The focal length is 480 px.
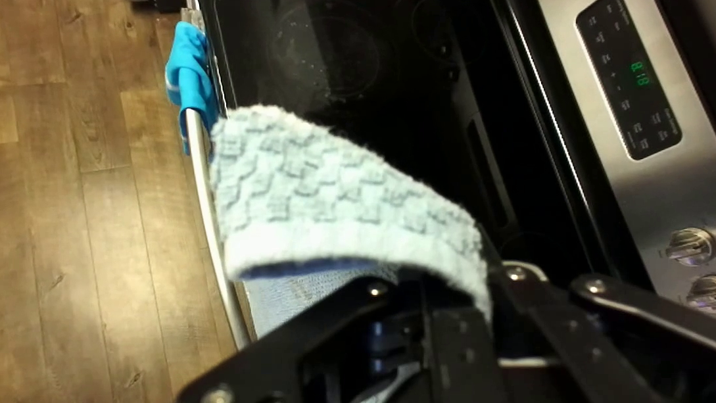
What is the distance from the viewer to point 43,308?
1.414 metres

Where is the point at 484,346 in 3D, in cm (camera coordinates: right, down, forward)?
(2.4, 2.8, 9.2)

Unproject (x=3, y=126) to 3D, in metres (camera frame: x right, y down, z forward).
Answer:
(-1.140, -0.241, 1.590)

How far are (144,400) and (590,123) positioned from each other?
4.411ft

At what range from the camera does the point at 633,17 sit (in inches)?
27.32

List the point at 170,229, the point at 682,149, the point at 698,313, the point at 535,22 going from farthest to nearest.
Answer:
1. the point at 170,229
2. the point at 535,22
3. the point at 682,149
4. the point at 698,313

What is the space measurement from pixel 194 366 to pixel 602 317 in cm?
150.3

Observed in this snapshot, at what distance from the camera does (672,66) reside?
0.653 metres

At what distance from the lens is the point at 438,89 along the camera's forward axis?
113.3cm

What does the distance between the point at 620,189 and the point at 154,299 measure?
1.308 meters

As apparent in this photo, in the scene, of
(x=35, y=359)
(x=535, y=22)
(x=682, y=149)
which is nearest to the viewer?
(x=682, y=149)

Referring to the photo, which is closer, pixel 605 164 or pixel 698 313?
pixel 698 313

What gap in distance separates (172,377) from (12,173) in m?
0.819

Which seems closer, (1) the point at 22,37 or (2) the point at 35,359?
(2) the point at 35,359

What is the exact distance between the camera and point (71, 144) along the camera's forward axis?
63.63 inches

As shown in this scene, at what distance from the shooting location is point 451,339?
0.306 ft

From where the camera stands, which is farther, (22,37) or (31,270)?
(22,37)

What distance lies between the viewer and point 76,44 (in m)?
1.738

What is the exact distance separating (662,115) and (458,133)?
51.3 centimetres

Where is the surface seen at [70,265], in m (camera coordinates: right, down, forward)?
(-0.866, 0.195, 1.474)

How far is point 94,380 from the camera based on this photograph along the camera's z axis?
137.0 centimetres

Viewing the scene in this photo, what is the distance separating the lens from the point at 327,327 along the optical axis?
10.5 centimetres

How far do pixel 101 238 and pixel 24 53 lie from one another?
2.378 feet
